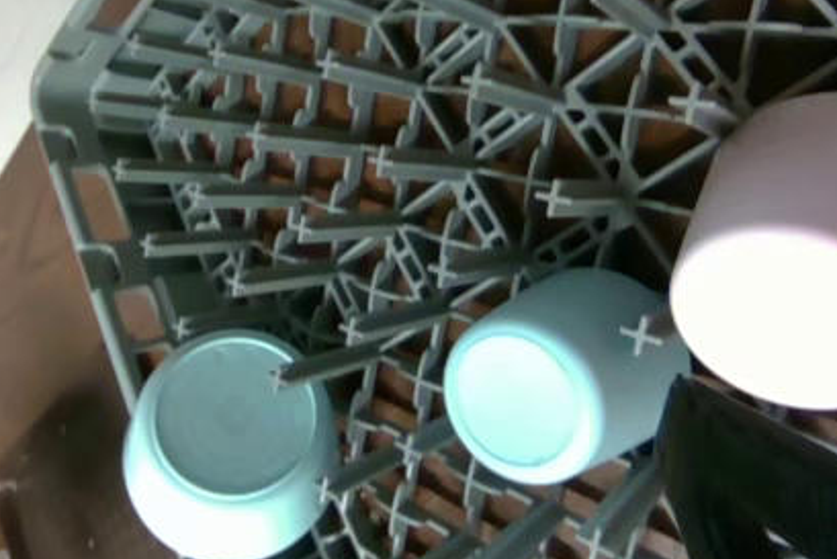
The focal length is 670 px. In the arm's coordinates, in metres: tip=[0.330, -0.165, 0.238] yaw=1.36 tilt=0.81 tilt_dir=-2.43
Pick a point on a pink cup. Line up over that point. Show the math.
Pink cup: at (829, 246)
Spot straight below the gripper: (632, 312)
Error right in the image ≈ 0.053 m
Error up in the image ≈ 0.025 m
Image right, in the arm's axes = (cos(yaw), sin(yaw)) = (cos(1.36), sin(1.36)) = (0.209, 0.978)
Image up, in the arm's axes = (-sin(yaw), cos(yaw)) = (-0.978, 0.209)
Move = error right × image right + error up × image up = 0.053 × (0.209, 0.978) + 0.025 × (-0.978, 0.209) = (-0.013, 0.057) m
Goal = tip + move = (0.330, -0.165) + (-0.013, 0.057) = (0.317, -0.108) m
Length of the move = √((-0.013)² + 0.057²) = 0.058 m
Lined up to begin with (within 0.02 m)? 0.058 ≥ 0.02, so no
